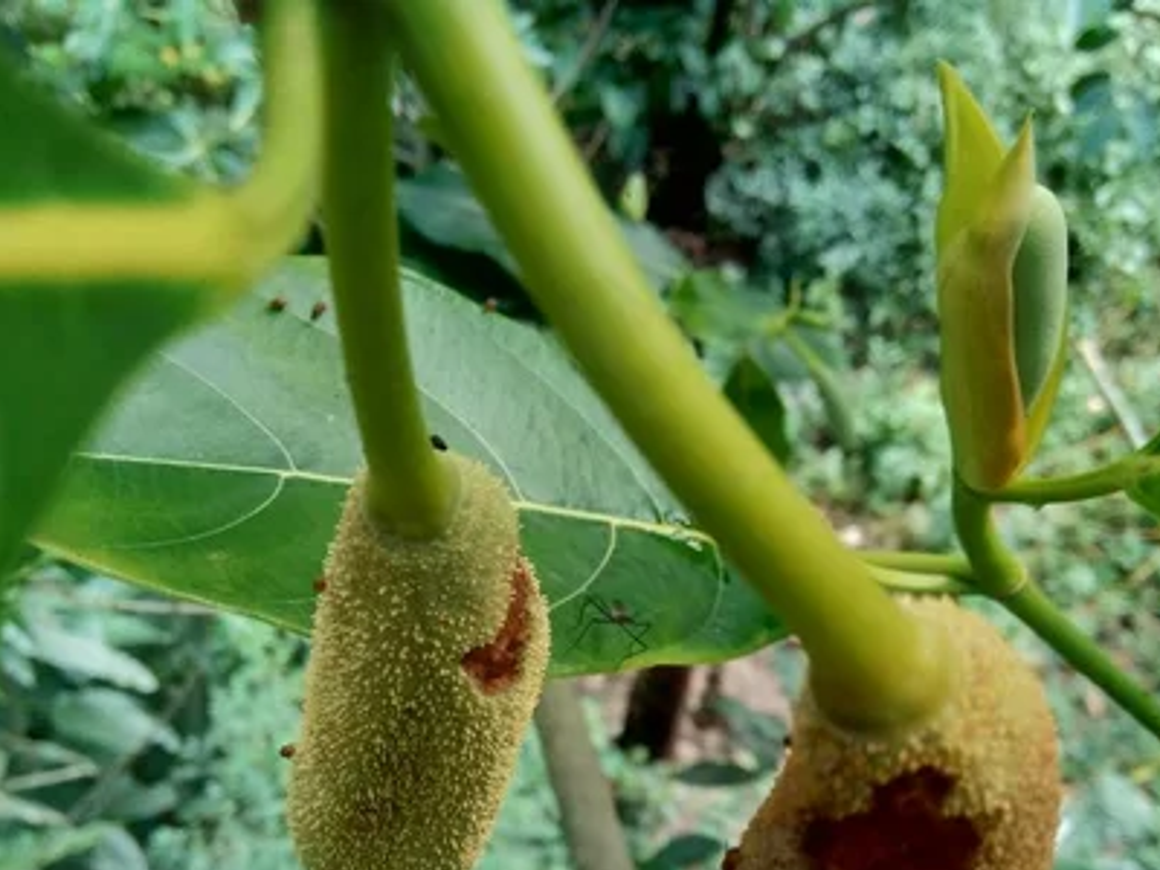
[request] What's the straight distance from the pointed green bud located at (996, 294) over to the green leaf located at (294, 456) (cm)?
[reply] 12.0 centimetres
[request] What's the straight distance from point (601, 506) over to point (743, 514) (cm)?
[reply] 18.3 centimetres
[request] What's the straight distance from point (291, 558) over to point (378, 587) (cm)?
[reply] 7.2 centimetres
